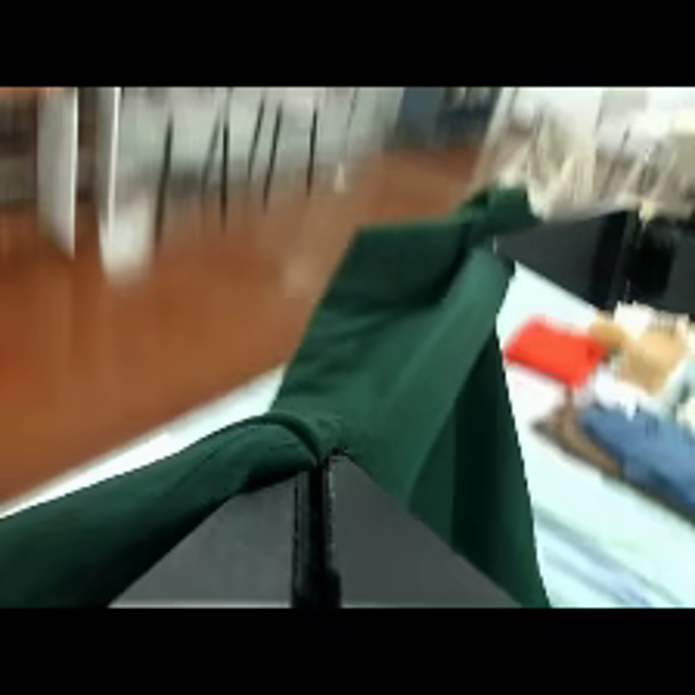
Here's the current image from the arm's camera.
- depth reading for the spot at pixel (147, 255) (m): 2.92
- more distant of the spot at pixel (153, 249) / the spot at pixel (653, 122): spot at pixel (653, 122)
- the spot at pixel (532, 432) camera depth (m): 1.27
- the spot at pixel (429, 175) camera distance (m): 4.51
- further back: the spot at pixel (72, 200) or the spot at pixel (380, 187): spot at pixel (380, 187)
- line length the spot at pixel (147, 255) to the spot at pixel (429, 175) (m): 2.19
